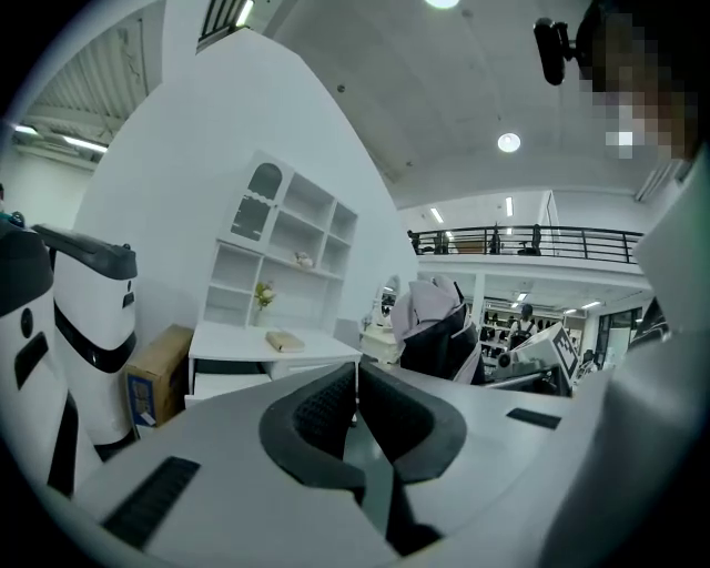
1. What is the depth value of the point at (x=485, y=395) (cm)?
Estimated at 4.9 cm.
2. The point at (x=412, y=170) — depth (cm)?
It's about 487.5 cm away.
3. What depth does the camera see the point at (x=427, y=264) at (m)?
I'd say 4.729 m.
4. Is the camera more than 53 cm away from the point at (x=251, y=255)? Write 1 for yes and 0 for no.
1
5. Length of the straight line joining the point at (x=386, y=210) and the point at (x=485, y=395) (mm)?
approx 2519 mm
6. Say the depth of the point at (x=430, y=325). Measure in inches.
The point at (x=430, y=325) sits about 6.1 in away.
